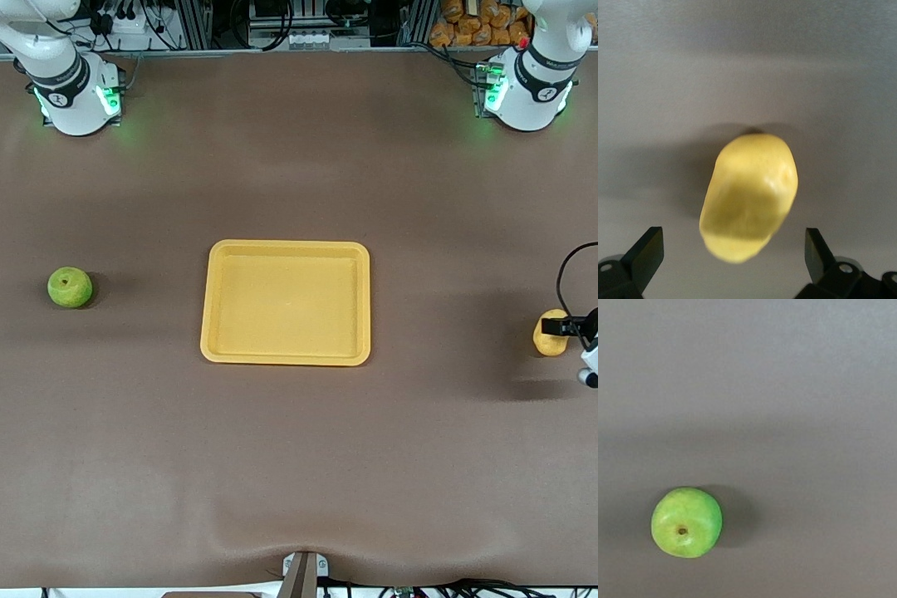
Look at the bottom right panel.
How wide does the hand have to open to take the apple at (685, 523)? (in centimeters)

around 8.0 cm

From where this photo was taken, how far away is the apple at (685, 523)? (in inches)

around 20.8 in

